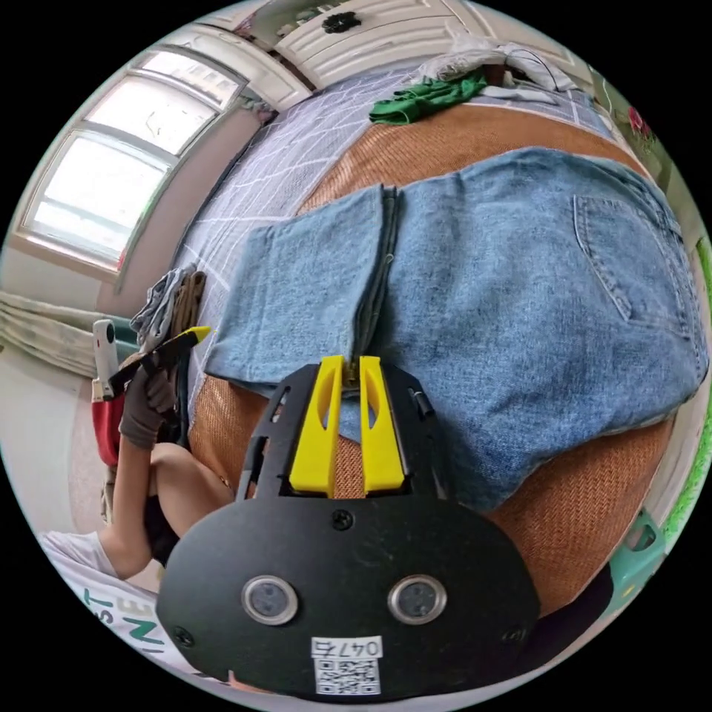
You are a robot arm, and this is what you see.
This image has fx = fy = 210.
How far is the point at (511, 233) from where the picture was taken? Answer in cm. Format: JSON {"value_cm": 14.4}
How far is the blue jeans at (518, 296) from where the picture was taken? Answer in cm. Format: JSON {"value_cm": 13.6}
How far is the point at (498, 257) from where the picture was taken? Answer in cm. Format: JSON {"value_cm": 15.0}
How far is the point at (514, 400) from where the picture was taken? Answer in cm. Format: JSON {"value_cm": 12.4}
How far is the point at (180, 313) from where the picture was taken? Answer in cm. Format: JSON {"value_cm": 48.8}
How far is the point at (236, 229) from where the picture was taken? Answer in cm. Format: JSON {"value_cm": 52.6}
